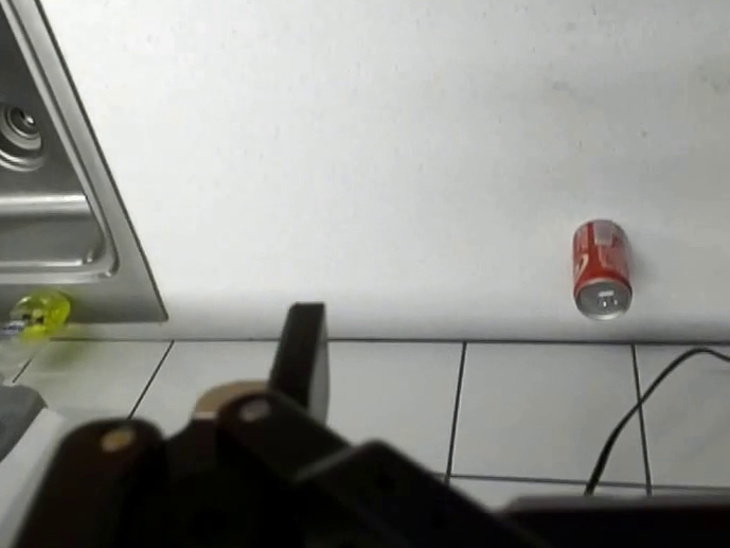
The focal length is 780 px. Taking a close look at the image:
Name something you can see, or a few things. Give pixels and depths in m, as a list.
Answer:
- red can (602, 267): 0.758 m

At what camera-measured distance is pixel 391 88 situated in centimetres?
77.1

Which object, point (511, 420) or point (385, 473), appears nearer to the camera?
point (385, 473)

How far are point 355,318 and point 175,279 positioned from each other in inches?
9.24

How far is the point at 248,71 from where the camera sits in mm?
794

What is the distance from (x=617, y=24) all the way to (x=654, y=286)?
0.984 feet

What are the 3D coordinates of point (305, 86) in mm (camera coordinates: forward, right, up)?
(790, -60, 192)

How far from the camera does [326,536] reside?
0.094 m

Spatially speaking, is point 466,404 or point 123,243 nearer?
point 466,404

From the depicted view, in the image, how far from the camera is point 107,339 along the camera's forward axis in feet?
3.516

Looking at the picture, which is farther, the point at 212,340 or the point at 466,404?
the point at 212,340

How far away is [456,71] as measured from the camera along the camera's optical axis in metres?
0.746

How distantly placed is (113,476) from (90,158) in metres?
0.865

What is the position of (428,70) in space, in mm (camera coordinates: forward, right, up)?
(752, 62, 199)

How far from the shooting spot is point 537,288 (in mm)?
879

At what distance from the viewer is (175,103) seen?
32.91 inches

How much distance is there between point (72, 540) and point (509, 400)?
79.4 centimetres

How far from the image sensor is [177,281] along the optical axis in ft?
3.254
